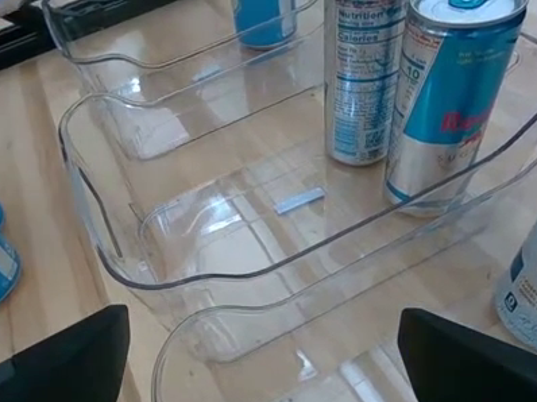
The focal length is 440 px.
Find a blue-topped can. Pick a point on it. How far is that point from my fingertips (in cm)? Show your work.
Where the fingertips would meet: at (268, 317), depth ~ 10.9 cm
Blue-topped can: at (460, 30), depth ~ 20.1 cm
Forward = object depth - fingertip depth = 20.1 - 10.9 = 9.2 cm
Right of the fingertips ~ 9.8 cm
Down from the fingertips ~ -11.7 cm
Total distance = sqrt(forward**2 + right**2 + down**2) = sqrt(9.2**2 + 9.8**2 + (-11.7)**2) = 17.8 cm
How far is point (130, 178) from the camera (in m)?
0.39
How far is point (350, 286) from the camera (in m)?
0.28
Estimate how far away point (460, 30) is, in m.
0.20
